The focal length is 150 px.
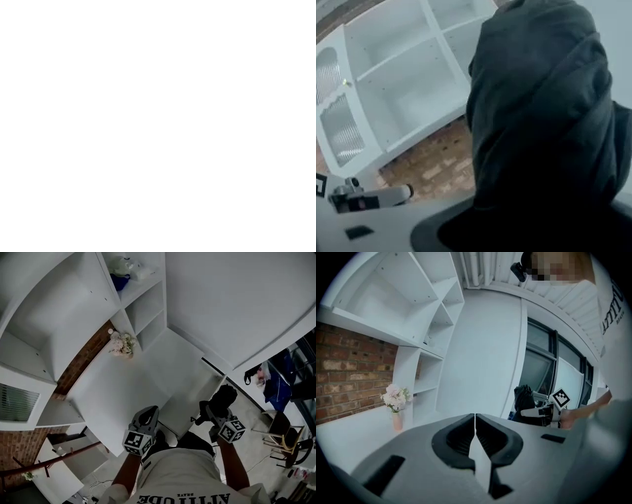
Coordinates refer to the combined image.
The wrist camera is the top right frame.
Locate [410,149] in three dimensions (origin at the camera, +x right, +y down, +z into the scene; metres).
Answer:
(-0.345, 0.128, 0.902)

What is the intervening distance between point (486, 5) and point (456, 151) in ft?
2.53

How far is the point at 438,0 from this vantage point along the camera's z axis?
0.73 metres

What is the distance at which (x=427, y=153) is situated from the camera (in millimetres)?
903

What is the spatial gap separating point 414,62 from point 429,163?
0.52m

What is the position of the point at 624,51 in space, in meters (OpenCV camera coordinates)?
(0.541, -0.294, 0.359)

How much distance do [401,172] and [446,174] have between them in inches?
9.69

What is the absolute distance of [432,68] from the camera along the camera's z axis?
841 mm

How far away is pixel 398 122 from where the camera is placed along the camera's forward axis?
837 millimetres

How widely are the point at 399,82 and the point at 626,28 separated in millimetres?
1047

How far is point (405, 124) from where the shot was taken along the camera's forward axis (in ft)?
2.75

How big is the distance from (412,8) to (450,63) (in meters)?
0.42

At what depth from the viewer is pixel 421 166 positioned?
0.90 m

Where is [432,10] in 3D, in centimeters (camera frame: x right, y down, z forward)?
(-27.7, -61.7, 79.2)

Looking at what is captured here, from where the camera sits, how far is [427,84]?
0.84 m

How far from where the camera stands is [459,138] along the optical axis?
0.91 meters

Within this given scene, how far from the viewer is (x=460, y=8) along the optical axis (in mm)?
846

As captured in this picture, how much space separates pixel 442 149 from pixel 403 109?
288mm
